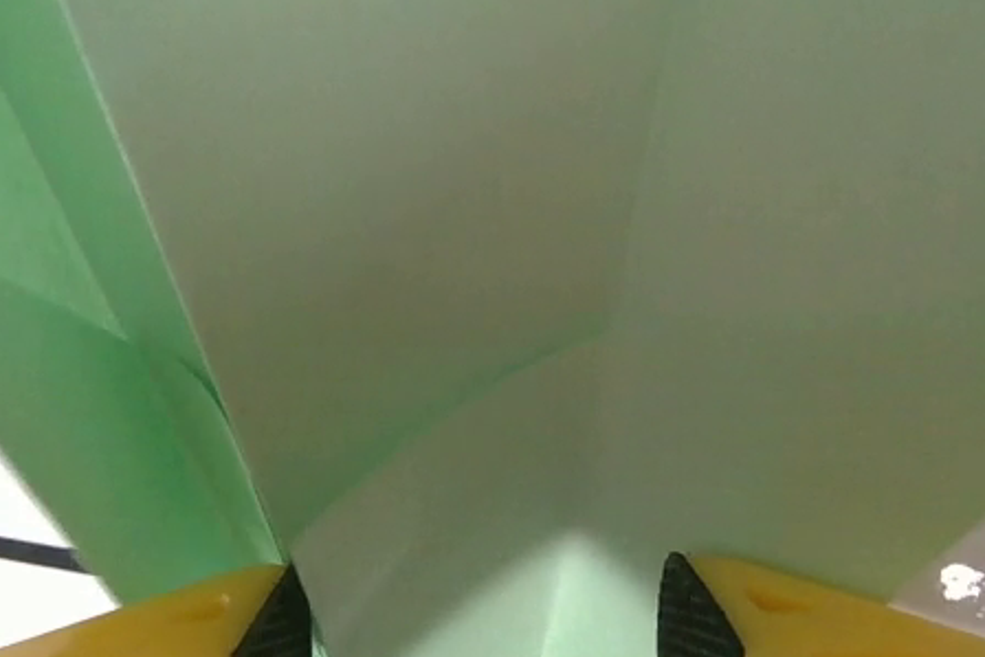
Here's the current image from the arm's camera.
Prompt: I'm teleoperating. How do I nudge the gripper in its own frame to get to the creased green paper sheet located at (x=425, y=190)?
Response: 0.7cm to the left / 3.9cm up / 2.3cm forward

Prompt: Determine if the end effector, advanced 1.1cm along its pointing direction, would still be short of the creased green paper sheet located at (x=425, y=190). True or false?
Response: true

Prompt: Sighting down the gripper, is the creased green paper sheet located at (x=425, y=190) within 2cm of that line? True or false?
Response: false

